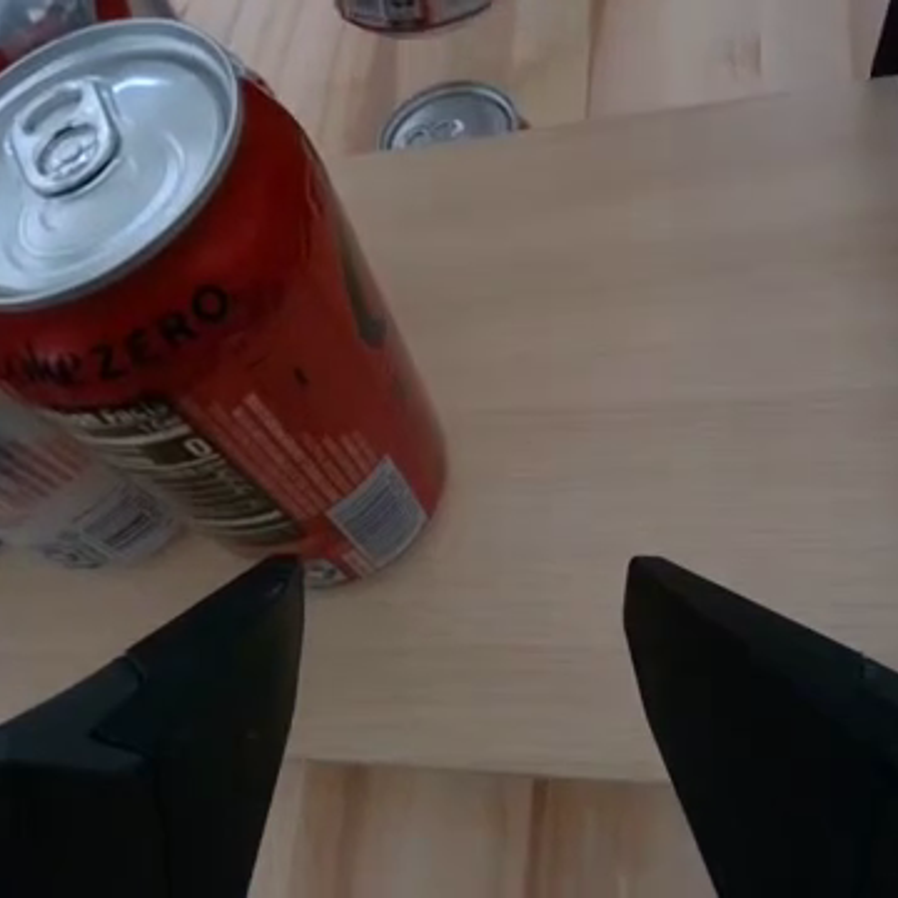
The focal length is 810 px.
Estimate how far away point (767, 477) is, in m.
0.20
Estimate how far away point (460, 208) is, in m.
0.26
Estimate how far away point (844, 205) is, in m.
0.22
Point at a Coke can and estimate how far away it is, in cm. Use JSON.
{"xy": [133, 240], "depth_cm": 10.4}
